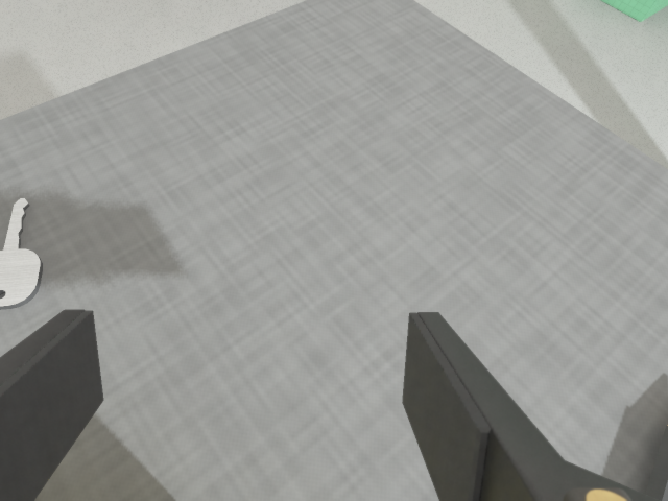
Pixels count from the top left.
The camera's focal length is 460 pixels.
Which of the key at (6,270) and point (604,164) is at the front, depth-wise?
=> The key at (6,270).
Between point (221,159) and point (153,380), which is further from where the shot was taken?
=> Point (221,159).
Is point (64,235) out past 0.31 m from the camera? True or false?
=> False.
Which is the more faraway one, point (387,273) or point (354,32)?
=> Point (354,32).
How far is point (461,317) from me, looking through this camera? (in metres)
=> About 0.199 m.
